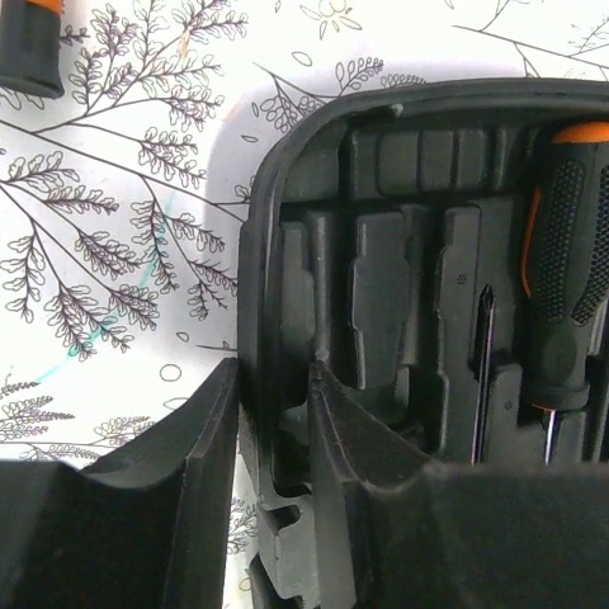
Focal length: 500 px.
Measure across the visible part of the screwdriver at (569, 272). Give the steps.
Physical size ≈ 10.2 cm
Edges: (543, 417), (598, 122)
Size in pixels = √((598 - 543)² + (417 - 122)²) = 300 px
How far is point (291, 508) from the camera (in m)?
0.149
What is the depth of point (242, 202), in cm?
14.2
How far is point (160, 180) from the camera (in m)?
0.132
